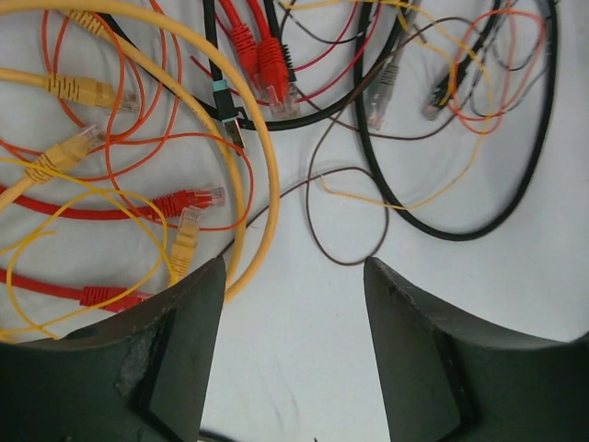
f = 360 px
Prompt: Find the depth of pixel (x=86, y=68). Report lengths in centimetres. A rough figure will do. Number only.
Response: 19

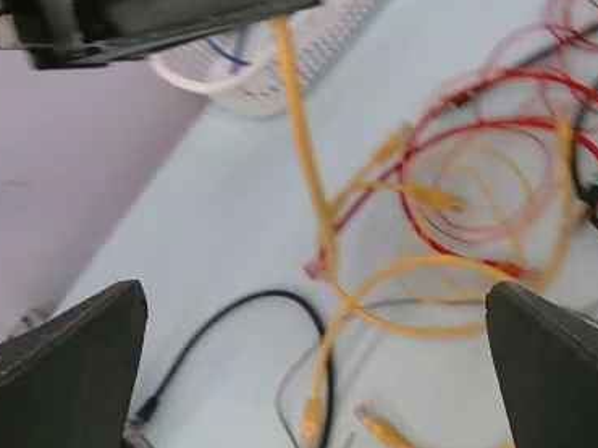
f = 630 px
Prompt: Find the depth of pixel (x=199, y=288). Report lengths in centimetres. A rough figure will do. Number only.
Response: 65

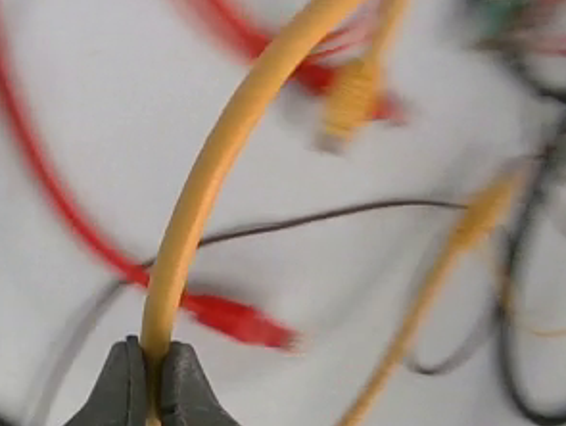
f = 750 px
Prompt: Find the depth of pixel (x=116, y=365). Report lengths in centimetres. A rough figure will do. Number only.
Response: 12

